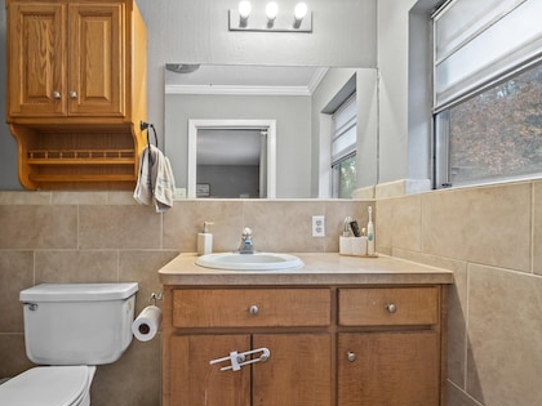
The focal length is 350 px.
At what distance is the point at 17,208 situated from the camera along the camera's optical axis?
6.07 feet

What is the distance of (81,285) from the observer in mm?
1773

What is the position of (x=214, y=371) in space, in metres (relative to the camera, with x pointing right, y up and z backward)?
(-0.21, -0.62, -1.26)

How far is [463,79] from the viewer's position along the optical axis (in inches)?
60.7

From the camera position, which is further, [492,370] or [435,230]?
[435,230]

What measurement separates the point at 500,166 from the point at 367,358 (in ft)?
2.86

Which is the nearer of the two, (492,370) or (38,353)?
(492,370)

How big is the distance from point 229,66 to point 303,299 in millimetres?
1344

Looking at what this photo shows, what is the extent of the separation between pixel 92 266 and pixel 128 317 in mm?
372

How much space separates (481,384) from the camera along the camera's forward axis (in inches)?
45.9

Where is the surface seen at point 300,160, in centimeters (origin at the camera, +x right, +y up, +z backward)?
(16, 24, -201)

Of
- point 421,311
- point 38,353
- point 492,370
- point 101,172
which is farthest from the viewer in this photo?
point 101,172

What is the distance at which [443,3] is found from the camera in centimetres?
168

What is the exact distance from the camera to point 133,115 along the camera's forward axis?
1.74 m

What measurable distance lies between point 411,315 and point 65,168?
1.83 metres

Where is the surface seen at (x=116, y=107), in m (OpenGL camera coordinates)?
(-0.76, 0.47, -1.71)

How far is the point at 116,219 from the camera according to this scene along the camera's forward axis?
1.89 m

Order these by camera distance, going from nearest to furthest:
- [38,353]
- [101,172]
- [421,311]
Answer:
[421,311] < [38,353] < [101,172]

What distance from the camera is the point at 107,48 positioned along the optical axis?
5.61 feet

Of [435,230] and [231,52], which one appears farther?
[231,52]

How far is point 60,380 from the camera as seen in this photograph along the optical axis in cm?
144

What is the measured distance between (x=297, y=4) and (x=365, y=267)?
1498 mm

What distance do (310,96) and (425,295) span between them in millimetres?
1245
